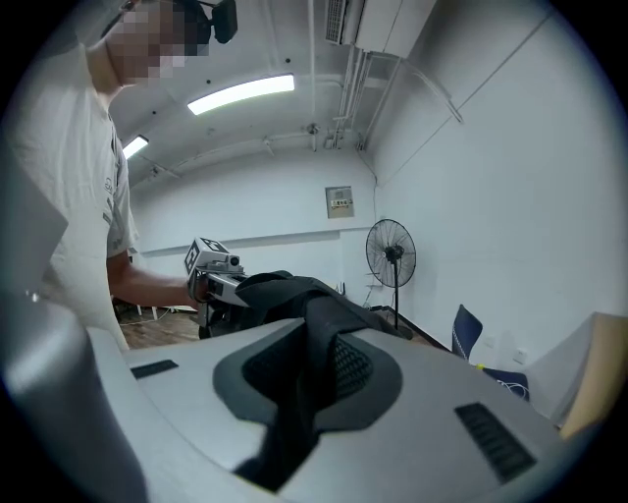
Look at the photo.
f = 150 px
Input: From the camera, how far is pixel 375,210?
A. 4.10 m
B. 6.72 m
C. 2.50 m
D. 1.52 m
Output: C
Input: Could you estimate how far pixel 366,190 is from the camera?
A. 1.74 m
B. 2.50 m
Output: B
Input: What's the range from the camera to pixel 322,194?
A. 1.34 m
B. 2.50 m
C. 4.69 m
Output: B
